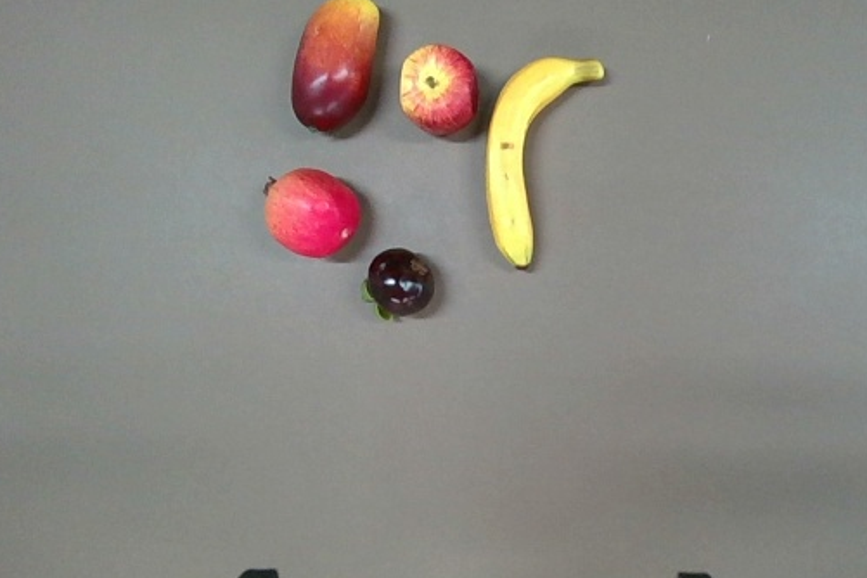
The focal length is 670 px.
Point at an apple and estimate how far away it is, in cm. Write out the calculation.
Pixel: (440, 89)
Edge pixels: (439, 45), (439, 135)
Apparent size = 135 - 45 = 90 px
Real size: about 7.2 cm
Distance from the camera = focal length * real size / apparent size = 670 * 7.2 / 90 = 53.6 cm
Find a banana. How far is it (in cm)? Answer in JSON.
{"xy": [520, 149], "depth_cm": 58.8}
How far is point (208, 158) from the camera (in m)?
0.64
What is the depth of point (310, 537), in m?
0.67
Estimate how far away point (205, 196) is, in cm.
64.1
